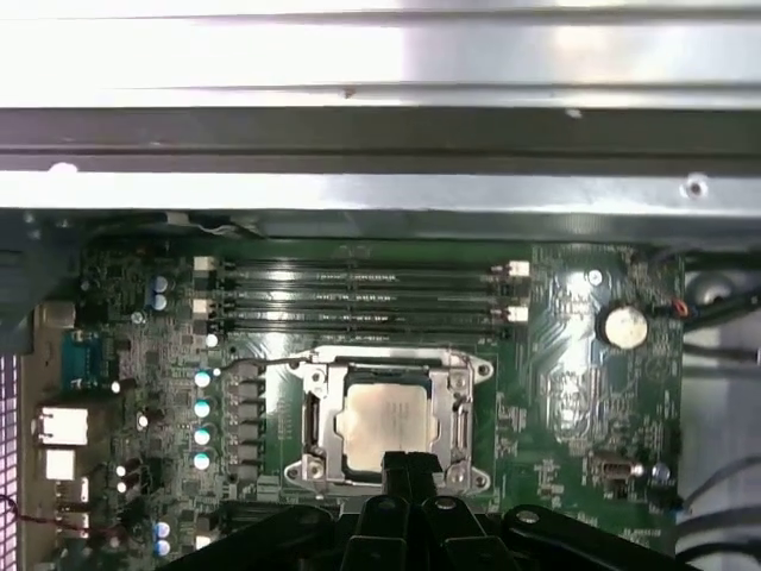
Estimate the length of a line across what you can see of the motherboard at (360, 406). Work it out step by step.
Actual span ≈ 30.7 cm
Opposite edges: (53, 401), (678, 413)
Apparent span = √((678 - 53)² + (413 - 401)²) = 625 px
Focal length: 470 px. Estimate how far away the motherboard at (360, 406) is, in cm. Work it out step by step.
Distance from the camera = focal length × actual span / apparent span = 470 × 30.7 / 625 = 23.1 cm
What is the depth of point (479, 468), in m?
0.24
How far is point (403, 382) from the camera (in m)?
0.23
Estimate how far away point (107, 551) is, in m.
0.25
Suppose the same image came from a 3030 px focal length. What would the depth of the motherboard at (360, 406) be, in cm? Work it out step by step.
Distance from the camera = focal length × actual span / apparent span = 3030 × 30.7 / 625 = 148.8 cm
